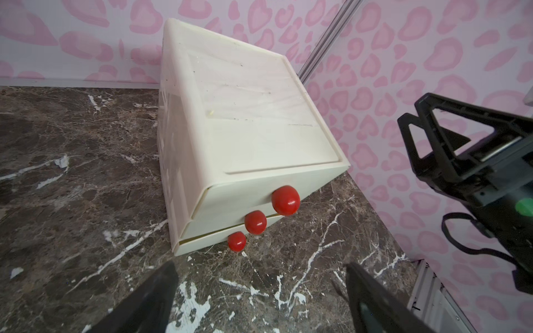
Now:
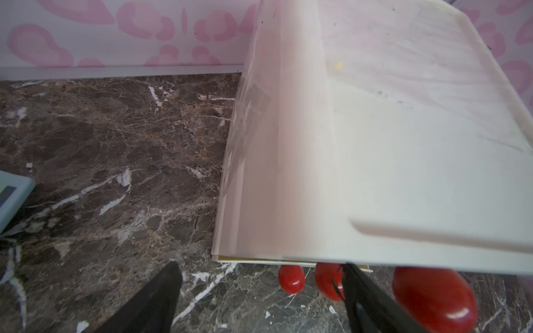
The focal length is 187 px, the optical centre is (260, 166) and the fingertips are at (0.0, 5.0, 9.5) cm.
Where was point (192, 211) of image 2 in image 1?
[125, 187]
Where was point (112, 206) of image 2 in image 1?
[50, 182]
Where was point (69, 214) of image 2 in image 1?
[6, 188]
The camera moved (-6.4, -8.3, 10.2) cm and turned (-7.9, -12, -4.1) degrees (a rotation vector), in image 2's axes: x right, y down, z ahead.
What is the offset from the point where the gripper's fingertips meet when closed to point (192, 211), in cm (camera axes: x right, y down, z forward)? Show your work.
In image 1: (125, 187)
Lens distortion: small
Corrected for the turn = (125, 187) rotated by (7.9, 12, 4.1) degrees = (178, 153)
Shift in y = 153 - 211 = -58 px
Pixels from centre = 153 - 166 = -13 px
Depth = (focal length * move down - pixels from centre * move ahead) / shift = (187 * (-8.3) - (-13) * 10.2) / (-58) = (-1552.1 - (-132.6)) / (-58) = -1419.5 / (-58) = 24.5 cm
Right of the camera: about -8.9 cm
Down from the camera: about 5.6 cm
Offset = (right, down, depth) - fingertips = (-8.9, 5.6, 24.5) - (0.0, 5.0, 9.5) = (-8.9, 0.6, 15.0) cm
Would closing now pinch that exact spot? no
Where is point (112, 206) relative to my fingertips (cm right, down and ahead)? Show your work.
In image 1: (50, 182)
Lens distortion: small
Corrected for the turn = (50, 182) rotated by (7.9, 12, 4.1) degrees = (122, 144)
Shift in y = 144 - 206 = -62 px
Pixels from centre = 144 - 166 = -22 px
Depth = (focal length * move down - pixels from centre * move ahead) / shift = (187 * (-8.3) - (-22) * 10.2) / (-62) = (-1552.1 - (-224.4)) / (-62) = -1327.7 / (-62) = 21.4 cm
Right of the camera: about -16.9 cm
Down from the camera: about 4.4 cm
Offset = (right, down, depth) - fingertips = (-16.9, 4.4, 21.4) - (0.0, 5.0, 9.5) = (-16.9, -0.6, 11.9) cm
Would closing now pinch that exact spot? no
